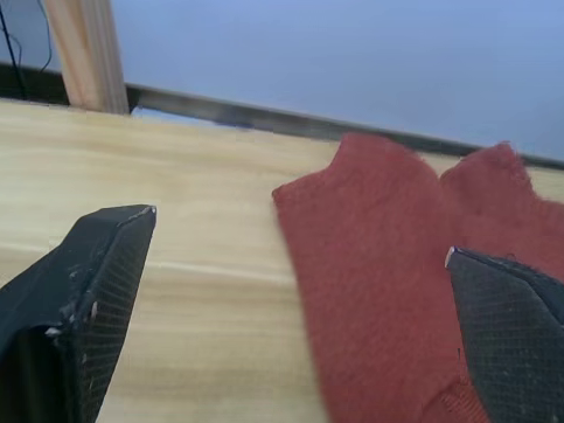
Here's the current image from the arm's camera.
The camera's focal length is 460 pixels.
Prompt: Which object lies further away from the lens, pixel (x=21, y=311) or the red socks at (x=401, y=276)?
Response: The red socks at (x=401, y=276)

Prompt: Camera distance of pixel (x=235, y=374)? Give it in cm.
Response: 20 cm

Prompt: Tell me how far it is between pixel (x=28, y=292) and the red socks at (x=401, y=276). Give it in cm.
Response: 18 cm

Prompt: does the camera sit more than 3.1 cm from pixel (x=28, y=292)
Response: Yep

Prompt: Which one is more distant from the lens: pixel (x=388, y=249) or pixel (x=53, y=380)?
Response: Pixel (x=388, y=249)

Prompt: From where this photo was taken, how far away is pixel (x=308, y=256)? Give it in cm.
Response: 23 cm

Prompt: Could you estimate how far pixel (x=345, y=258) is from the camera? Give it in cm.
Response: 23 cm

